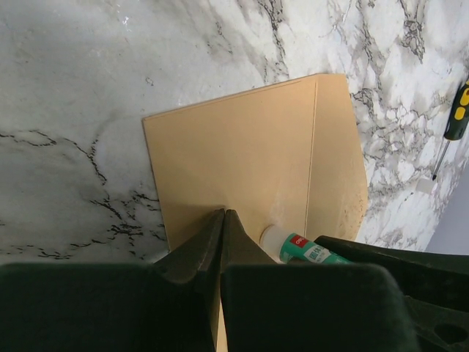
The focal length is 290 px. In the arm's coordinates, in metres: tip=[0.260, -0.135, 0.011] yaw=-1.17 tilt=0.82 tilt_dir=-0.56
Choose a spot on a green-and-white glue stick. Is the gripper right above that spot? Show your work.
Green-and-white glue stick: at (283, 245)
Spot straight below the gripper: (218, 212)
Gap right in the image ≈ 0.034 m
Gap up in the image ≈ -0.027 m
Image right, in the arm's axes = (cos(yaw), sin(yaw)) = (cos(-1.17), sin(-1.17)) = (0.390, -0.921)
Image up, in the arm's axes = (-sin(yaw), cos(yaw)) = (0.921, 0.390)
Move = gap right × image right + gap up × image up = 0.034 × (0.390, -0.921) + (-0.027) × (0.921, 0.390) = (-0.012, -0.042) m
New position = tip + move = (0.260, -0.135) + (-0.012, -0.042) = (0.248, -0.177) m
Distance to move = √((-0.012)² + (-0.042)²) = 0.044 m
Lined up (within 0.02 m)? 0.044 ≥ 0.02, so no
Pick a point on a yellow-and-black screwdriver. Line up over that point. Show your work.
Yellow-and-black screwdriver: at (456, 125)
Spot straight below the gripper: (218, 212)
Gap right in the image ≈ 0.420 m
Gap up in the image ≈ -0.024 m (measured in the arm's xy plane; from this camera angle, the point appears above the landing spot)
Image right, in the arm's axes = (cos(yaw), sin(yaw)) = (cos(-1.17), sin(-1.17)) = (0.390, -0.921)
Image up, in the arm's axes = (-sin(yaw), cos(yaw)) = (0.921, 0.390)
Move = gap right × image right + gap up × image up = 0.420 × (0.390, -0.921) + (-0.024) × (0.921, 0.390) = (0.142, -0.396) m
New position = tip + move = (0.260, -0.135) + (0.142, -0.396) = (0.402, -0.531) m
Distance to move = √(0.142² + (-0.396)²) = 0.421 m
Lined up before moving (within 0.02 m)? 0.421 ≥ 0.02, so no
